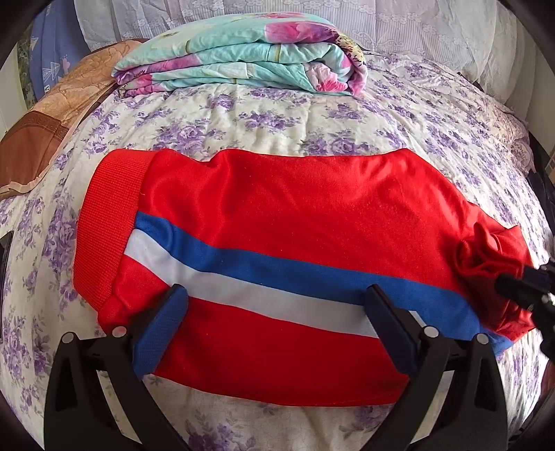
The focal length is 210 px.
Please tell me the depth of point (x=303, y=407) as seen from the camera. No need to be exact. Approximately 80 mm.
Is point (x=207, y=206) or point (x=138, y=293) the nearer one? Point (x=138, y=293) sits closer.
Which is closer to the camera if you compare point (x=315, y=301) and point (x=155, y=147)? Pretty sure it's point (x=315, y=301).
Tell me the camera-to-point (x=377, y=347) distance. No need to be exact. 90 mm, roughly.
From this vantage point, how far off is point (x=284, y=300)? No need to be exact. About 107 mm from the camera.
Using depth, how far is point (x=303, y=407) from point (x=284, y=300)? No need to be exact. I'd say 61 mm.
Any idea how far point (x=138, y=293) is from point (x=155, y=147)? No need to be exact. roughly 156 mm
